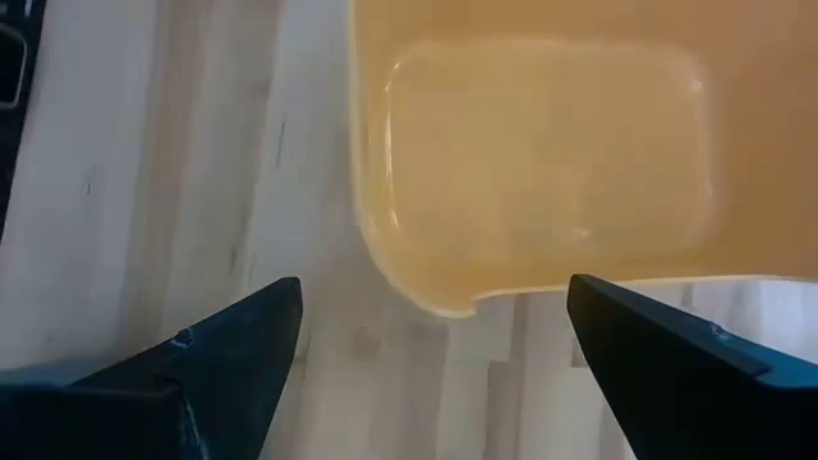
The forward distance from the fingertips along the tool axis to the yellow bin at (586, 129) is 19.5 cm.
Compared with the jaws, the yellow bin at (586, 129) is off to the right.
